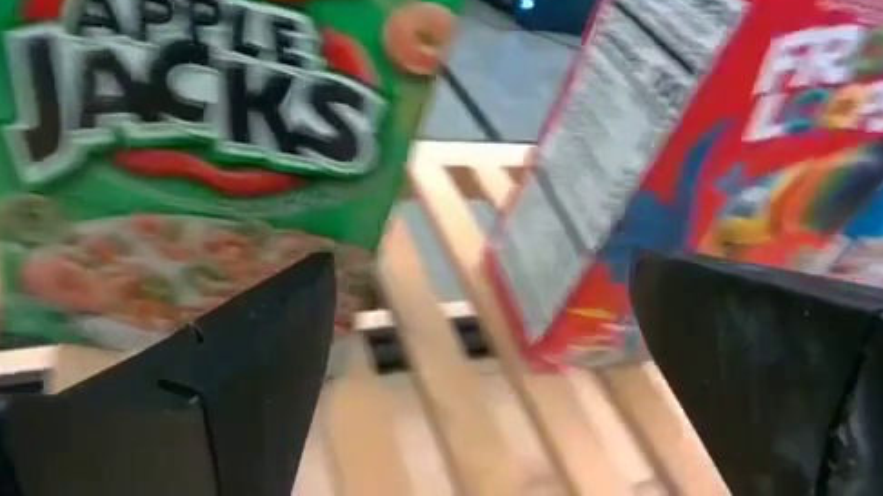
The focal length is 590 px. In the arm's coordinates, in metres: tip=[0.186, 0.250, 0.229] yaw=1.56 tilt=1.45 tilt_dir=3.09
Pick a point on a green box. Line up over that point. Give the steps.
Green box: at (204, 79)
Where the gripper would land: (405, 444)
Gap right in the image ≈ -0.056 m
Gap up in the image ≈ 0.004 m
Image right, in the arm's axes = (cos(yaw), sin(yaw)) = (cos(1.56), sin(1.56)) = (0.011, 1.000)
Image up, in the arm's axes = (-sin(yaw), cos(yaw)) = (-1.000, 0.011)
Move = gap right · image right + gap up · image up = -0.056 · (0.011, 1.000) + 0.004 · (-1.000, 0.011) = (-0.005, -0.056) m
Target = tip + move = (0.186, 0.250) + (-0.005, -0.056) = (0.181, 0.194) m
Distance to move = √((-0.005)² + (-0.056)²) = 0.056 m
Lined up already (within 0.02 m)? 0.056 ≥ 0.02, so no
